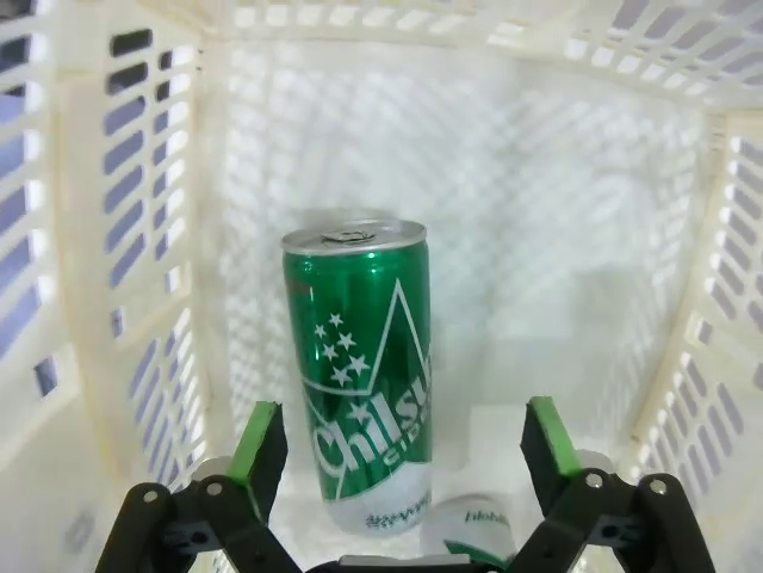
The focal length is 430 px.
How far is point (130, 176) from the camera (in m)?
0.114
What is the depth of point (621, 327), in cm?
18.7
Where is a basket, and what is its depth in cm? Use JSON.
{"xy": [570, 143], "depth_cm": 16.0}
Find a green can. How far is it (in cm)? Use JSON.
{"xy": [355, 273], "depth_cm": 12.7}
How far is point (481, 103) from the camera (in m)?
0.156
